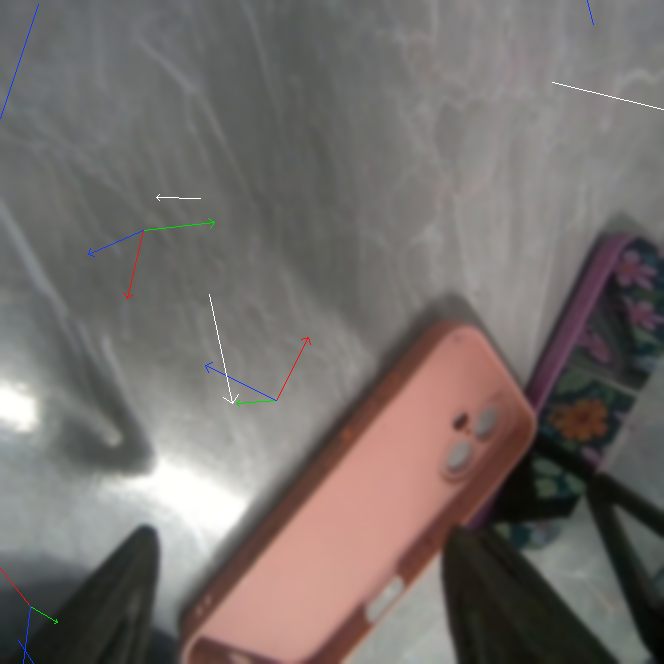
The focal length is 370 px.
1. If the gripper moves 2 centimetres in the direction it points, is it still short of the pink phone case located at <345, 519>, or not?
yes
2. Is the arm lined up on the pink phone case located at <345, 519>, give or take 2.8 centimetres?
no
